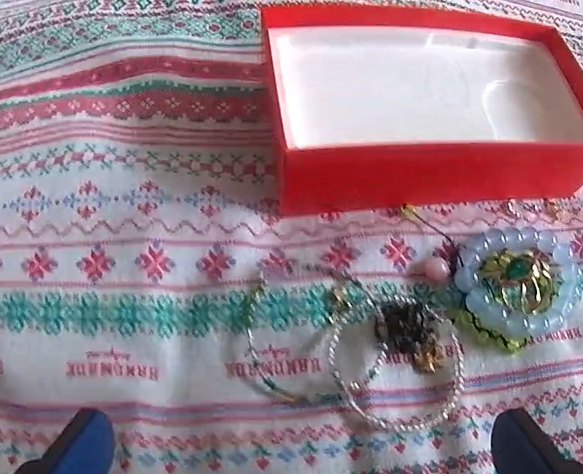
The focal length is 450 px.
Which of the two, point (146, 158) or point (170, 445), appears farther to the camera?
point (146, 158)

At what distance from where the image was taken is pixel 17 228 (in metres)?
0.193

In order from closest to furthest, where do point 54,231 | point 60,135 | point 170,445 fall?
point 170,445 → point 54,231 → point 60,135

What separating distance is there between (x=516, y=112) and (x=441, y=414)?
162 mm

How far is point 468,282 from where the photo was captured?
0.204m

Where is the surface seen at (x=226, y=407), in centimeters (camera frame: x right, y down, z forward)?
(-2.7, 7.0, 17.7)

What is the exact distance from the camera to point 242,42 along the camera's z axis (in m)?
0.266

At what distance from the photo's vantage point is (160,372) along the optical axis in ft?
0.599

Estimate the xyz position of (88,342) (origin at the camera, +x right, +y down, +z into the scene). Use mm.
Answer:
(-90, 44, 180)

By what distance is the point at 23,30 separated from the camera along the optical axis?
25.1 cm

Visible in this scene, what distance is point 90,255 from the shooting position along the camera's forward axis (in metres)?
0.197

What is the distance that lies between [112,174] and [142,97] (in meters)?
0.058

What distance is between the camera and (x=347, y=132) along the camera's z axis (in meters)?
0.202

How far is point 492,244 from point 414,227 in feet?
0.139

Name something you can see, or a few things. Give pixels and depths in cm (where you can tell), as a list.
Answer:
- pale blue bead bracelet (519,283)
- silver bangle (395,377)
- patterned cloth (25,191): 20.1 cm
- red box (434,169): 19.8 cm

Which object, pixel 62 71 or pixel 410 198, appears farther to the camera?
pixel 62 71

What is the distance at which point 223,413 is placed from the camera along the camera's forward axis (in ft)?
0.574

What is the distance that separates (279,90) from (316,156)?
0.046m
